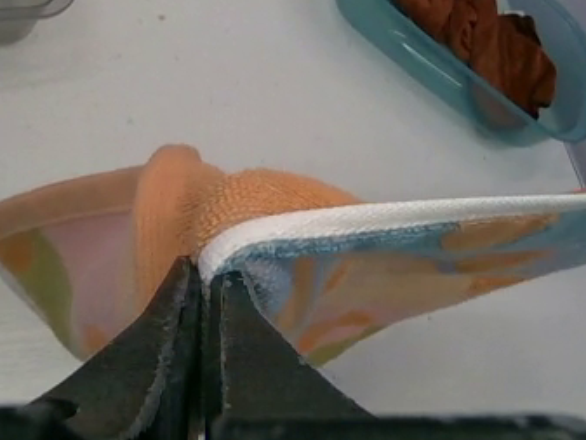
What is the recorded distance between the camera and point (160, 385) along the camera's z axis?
0.082 m

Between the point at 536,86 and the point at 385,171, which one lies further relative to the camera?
the point at 536,86

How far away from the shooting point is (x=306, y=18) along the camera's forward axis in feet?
2.441

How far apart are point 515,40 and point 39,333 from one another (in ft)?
2.189

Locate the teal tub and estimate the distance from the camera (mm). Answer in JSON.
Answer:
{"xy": [379, 28], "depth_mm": 726}

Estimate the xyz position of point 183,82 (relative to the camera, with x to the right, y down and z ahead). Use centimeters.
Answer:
(-10.5, -13.1, 63.4)

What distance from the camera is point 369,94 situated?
0.748m

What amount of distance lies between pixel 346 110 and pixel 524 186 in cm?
24.9

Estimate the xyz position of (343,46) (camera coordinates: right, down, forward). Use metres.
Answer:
(0.057, -0.197, 0.755)

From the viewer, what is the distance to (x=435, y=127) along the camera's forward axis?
0.781 meters

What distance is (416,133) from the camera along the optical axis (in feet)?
2.509

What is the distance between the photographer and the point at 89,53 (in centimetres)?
59.6

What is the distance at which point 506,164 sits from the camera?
82.1cm

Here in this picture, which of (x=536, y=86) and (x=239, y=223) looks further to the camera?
(x=536, y=86)

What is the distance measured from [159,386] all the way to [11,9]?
1.587ft

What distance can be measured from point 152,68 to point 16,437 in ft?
2.033

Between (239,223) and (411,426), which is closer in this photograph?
(411,426)

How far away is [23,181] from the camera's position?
52.9 cm
